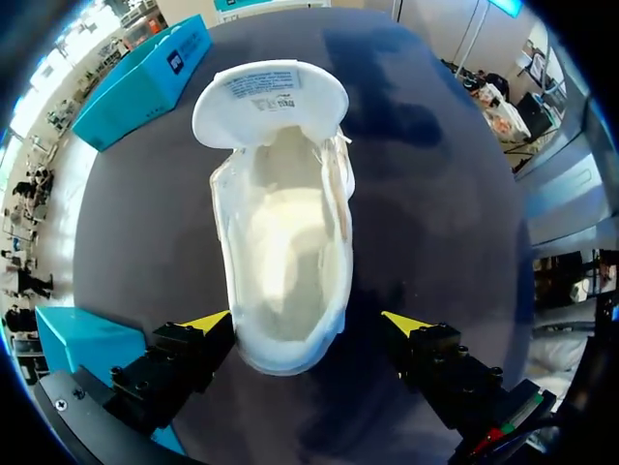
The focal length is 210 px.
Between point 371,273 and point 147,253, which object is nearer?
point 371,273

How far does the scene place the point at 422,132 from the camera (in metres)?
0.240

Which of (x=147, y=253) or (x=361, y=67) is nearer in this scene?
(x=147, y=253)

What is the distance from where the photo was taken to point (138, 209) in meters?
0.242

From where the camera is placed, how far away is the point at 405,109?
0.251 metres

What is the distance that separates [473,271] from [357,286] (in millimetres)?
161

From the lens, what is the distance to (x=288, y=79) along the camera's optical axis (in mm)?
70

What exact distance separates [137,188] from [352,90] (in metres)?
0.393

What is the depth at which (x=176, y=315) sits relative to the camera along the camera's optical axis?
0.207 meters

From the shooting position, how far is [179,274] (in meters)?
0.217

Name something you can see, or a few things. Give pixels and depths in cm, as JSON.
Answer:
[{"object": "tongue", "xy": [272, 102], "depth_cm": 8.9}]

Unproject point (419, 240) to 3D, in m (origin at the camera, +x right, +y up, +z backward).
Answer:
(0.127, -0.004, -0.209)

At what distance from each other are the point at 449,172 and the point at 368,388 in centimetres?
29.5

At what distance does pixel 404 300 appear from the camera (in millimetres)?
197

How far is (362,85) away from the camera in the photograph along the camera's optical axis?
0.266 m

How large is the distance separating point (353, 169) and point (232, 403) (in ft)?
1.079

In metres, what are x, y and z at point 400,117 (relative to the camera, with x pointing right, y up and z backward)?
(0.141, 0.180, -0.247)

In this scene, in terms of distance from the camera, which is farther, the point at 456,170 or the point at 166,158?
the point at 166,158
